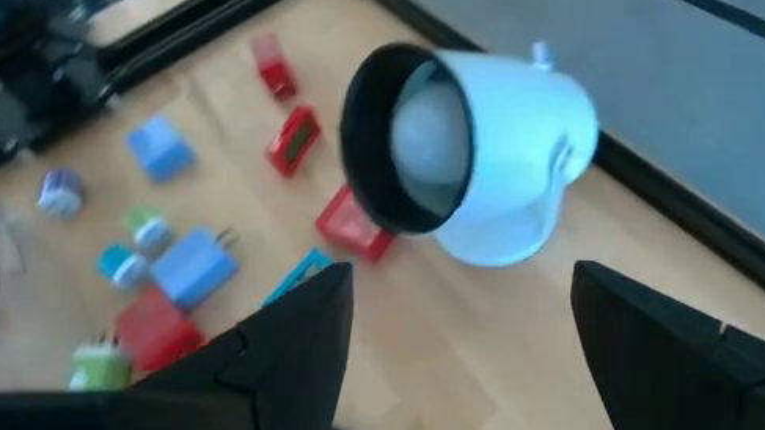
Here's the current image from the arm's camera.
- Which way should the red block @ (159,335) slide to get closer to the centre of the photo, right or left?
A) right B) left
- A
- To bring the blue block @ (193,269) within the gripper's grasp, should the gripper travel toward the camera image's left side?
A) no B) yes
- B
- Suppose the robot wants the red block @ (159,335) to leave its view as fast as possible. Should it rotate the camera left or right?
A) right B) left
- A
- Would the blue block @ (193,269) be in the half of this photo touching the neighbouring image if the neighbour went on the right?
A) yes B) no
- B
